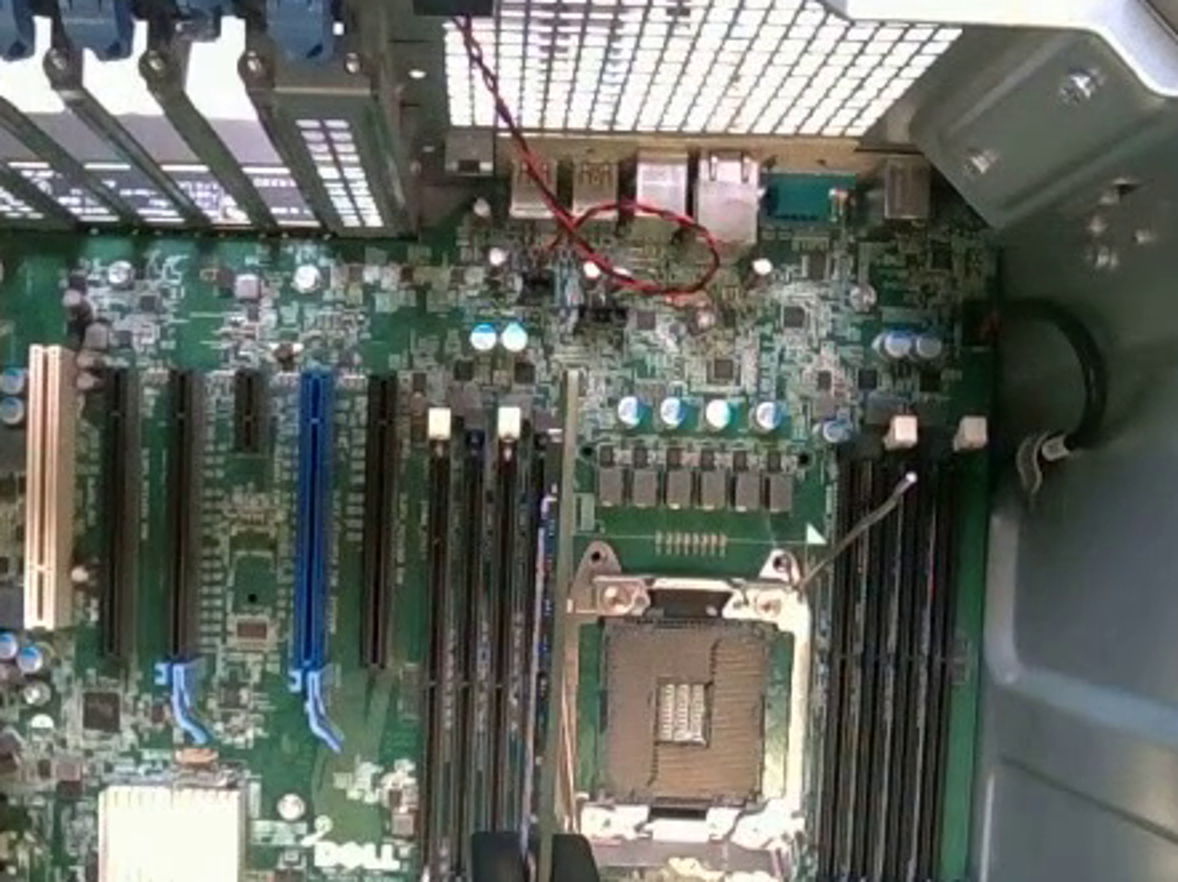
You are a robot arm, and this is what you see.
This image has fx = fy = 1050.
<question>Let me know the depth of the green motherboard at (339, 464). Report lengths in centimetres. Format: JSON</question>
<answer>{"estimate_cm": 32.8}</answer>
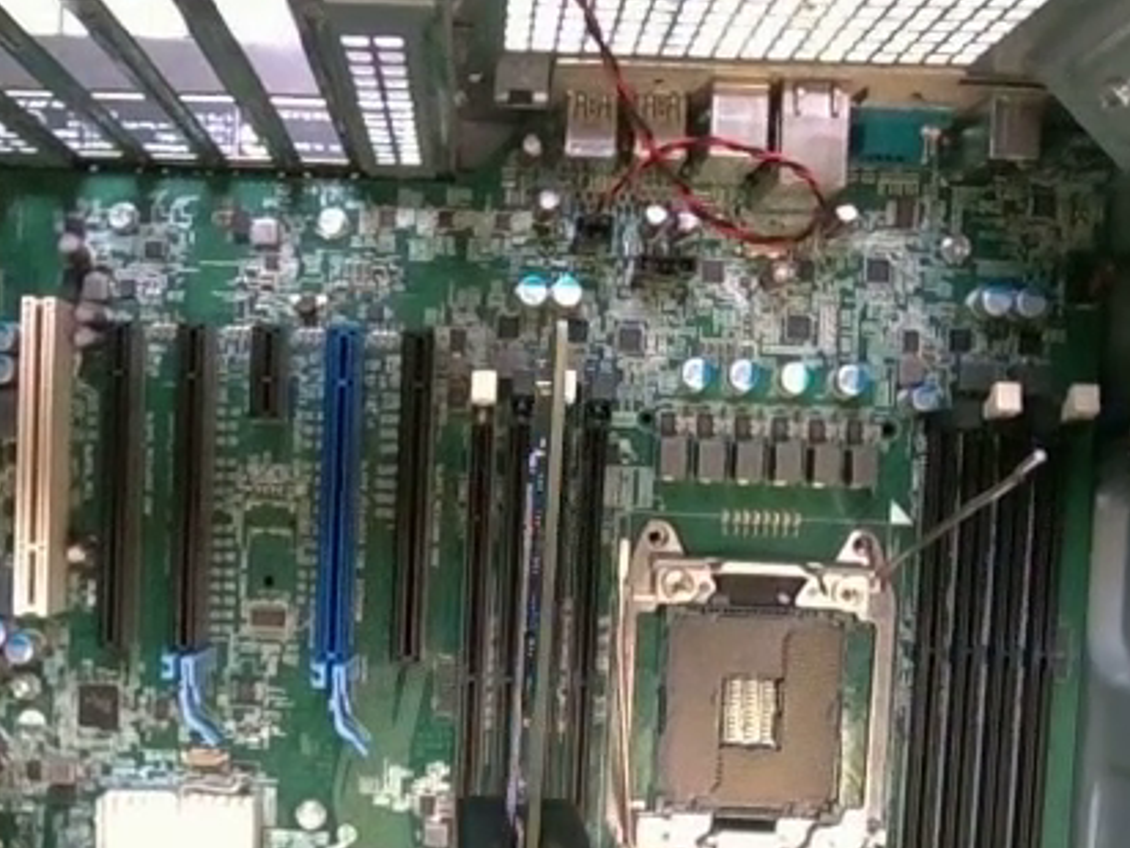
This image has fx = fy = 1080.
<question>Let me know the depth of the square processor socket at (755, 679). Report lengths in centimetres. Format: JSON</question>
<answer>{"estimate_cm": 29.8}</answer>
